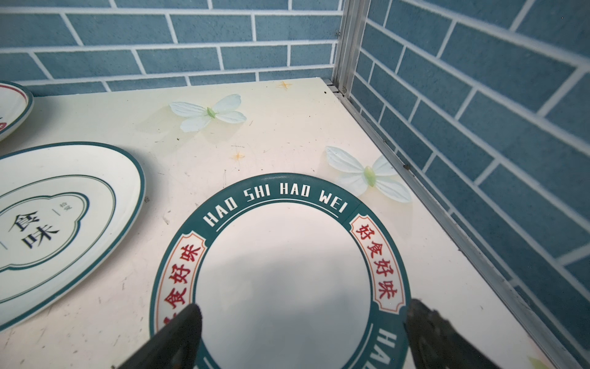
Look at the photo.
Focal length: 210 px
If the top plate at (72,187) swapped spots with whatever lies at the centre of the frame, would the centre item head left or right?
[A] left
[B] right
[A] left
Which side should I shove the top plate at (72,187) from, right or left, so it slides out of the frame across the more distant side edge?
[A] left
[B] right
[A] left
